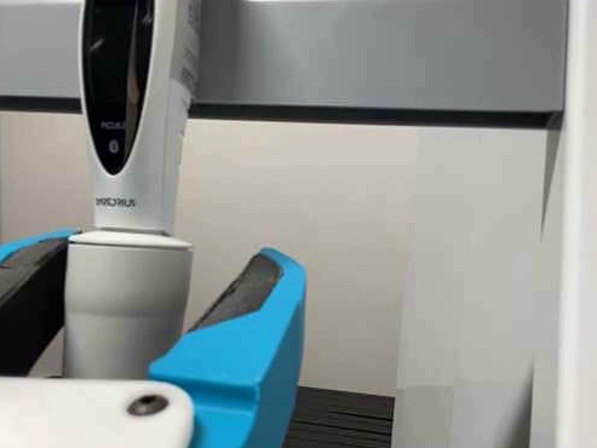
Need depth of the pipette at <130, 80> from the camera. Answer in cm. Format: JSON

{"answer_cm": 16.2}

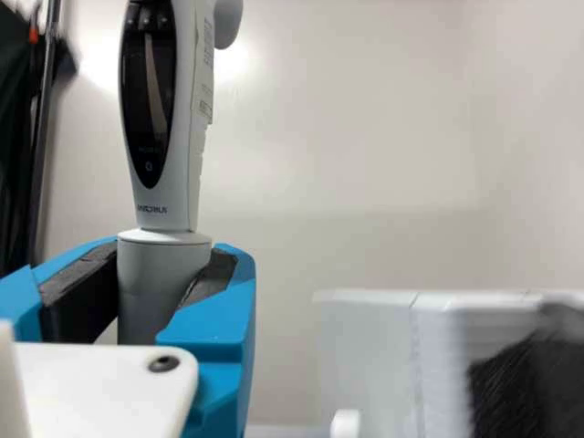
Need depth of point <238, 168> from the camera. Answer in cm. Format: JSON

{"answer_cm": 66.4}

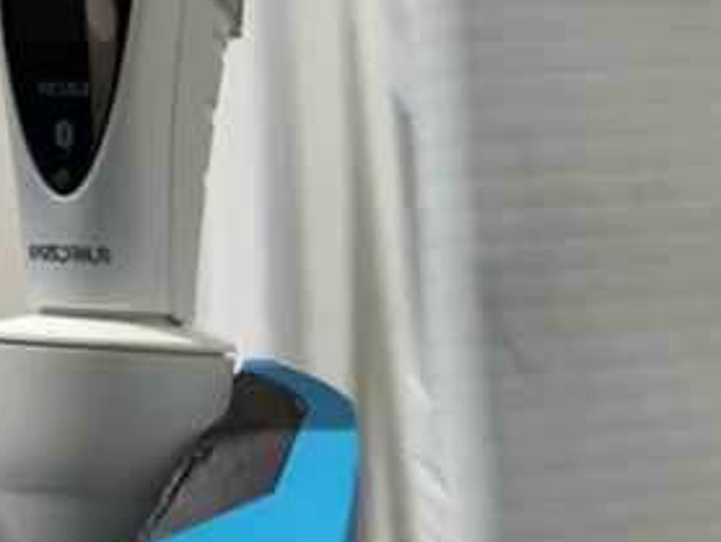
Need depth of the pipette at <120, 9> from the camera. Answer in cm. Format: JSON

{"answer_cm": 11.2}

